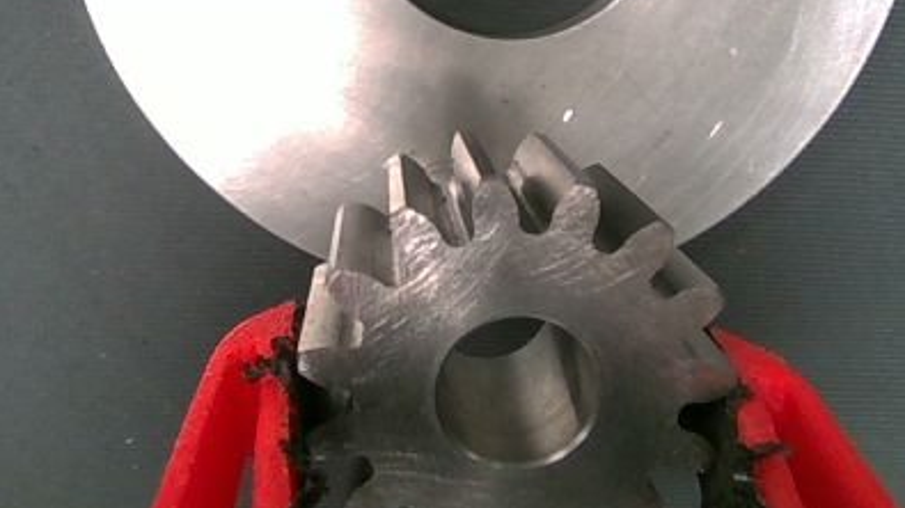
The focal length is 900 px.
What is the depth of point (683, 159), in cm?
15.2
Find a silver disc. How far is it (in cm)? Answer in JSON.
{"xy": [253, 24], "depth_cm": 13.9}
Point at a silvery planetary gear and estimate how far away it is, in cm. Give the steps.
Location: (553, 287)
Opposite edges: (335, 232), (654, 489)
Size in the image = sqrt((654 - 335)**2 + (489 - 232)**2) = 410 px
Real size ~ 4.0 cm
Depth = focal length * real size / size in the image = 900 * 4.0 / 410 = 8.8 cm
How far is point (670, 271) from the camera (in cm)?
8.5
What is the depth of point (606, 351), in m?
0.083
